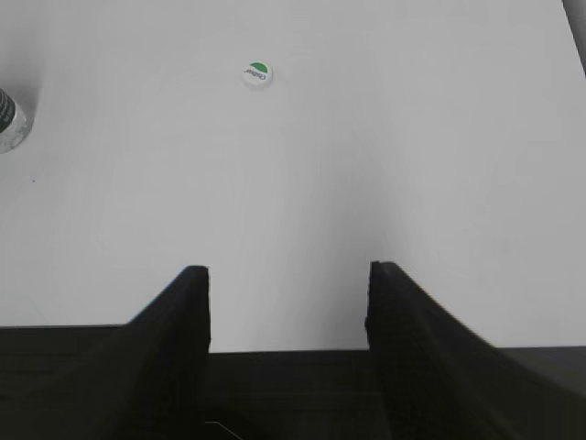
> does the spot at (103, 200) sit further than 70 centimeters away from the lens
No.
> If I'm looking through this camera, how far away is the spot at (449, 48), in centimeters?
48.7 centimeters.
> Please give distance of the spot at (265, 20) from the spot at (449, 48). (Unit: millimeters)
202 millimeters.
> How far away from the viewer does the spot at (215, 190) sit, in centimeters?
42.9 centimeters.
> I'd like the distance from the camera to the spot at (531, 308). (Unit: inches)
15.2 inches.
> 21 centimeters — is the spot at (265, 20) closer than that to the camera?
No.
